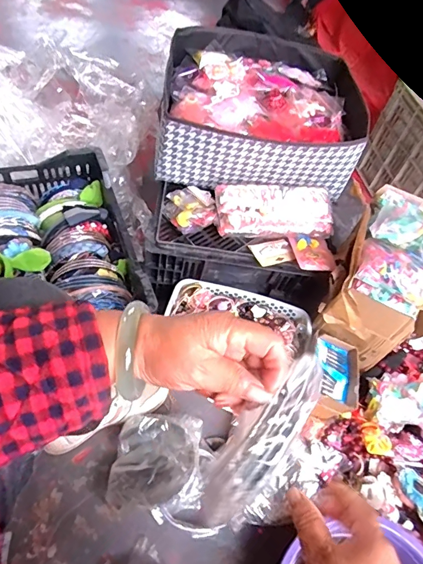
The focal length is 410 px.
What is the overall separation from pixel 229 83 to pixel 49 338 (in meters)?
0.718

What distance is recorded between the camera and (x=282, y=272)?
0.835 metres

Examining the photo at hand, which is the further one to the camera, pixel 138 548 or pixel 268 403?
pixel 138 548

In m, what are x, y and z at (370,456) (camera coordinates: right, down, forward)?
(0.313, 0.343, 0.809)

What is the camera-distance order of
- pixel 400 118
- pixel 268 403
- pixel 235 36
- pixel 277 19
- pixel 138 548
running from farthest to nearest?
pixel 277 19, pixel 400 118, pixel 235 36, pixel 138 548, pixel 268 403

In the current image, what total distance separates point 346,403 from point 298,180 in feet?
1.490

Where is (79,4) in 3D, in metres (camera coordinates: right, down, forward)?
(-0.519, -1.091, 1.622)

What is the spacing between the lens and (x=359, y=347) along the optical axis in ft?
2.716

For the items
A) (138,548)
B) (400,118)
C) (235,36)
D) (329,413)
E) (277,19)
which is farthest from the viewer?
(277,19)

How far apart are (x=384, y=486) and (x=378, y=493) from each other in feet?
0.084

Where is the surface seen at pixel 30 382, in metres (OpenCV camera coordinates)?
(-0.121, 0.067, 0.275)

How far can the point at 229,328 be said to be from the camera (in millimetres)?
294

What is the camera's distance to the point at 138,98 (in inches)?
44.34

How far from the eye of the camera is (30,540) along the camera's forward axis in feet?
2.181

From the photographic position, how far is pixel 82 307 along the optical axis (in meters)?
0.307

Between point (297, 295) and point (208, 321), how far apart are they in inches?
24.73

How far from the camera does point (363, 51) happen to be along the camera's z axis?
1.684 metres

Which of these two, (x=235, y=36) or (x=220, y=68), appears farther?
(x=235, y=36)

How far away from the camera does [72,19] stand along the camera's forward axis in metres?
1.545

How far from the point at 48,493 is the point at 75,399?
53.7 centimetres

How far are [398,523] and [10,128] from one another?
1.123 meters

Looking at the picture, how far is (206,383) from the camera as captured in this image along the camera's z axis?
286 mm

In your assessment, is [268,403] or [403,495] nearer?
[268,403]
